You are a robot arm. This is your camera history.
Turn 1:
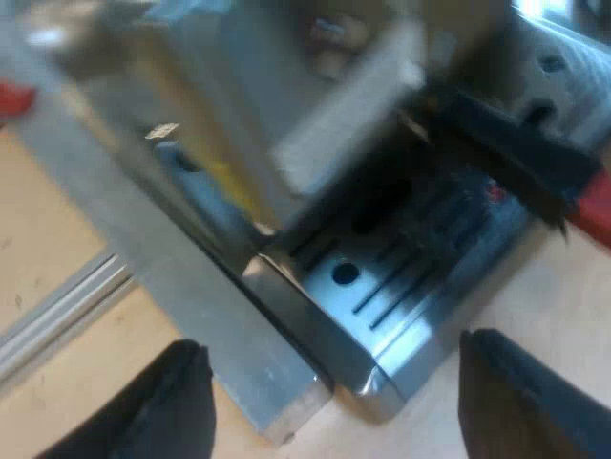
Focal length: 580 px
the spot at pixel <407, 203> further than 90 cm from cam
No.
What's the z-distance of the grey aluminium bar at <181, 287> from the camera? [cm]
Roughly 41.7 cm.
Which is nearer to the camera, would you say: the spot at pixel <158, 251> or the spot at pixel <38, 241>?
The spot at pixel <158, 251>.
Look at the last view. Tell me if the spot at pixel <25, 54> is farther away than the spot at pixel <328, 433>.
Yes.
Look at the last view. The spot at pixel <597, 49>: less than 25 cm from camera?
No.
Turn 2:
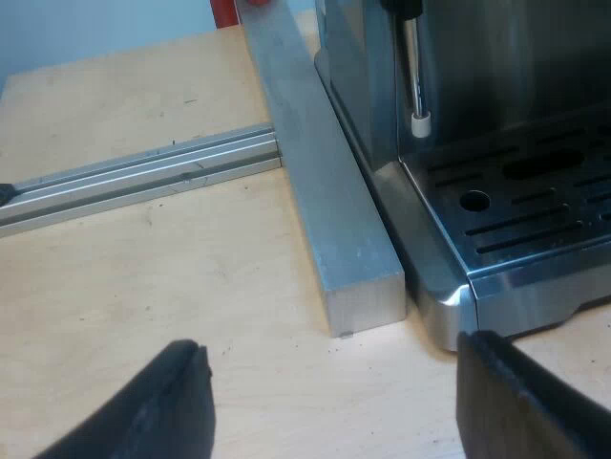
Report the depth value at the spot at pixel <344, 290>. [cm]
Roughly 34.8 cm.
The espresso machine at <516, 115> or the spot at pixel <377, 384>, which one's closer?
The spot at pixel <377, 384>.
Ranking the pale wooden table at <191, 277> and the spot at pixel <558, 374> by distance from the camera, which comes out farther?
The pale wooden table at <191, 277>.
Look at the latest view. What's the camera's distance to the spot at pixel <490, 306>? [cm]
Roughly 33.4 cm.
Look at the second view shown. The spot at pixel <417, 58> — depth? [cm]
Roughly 35.6 cm.
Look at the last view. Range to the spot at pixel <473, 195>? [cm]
Roughly 38.1 cm.
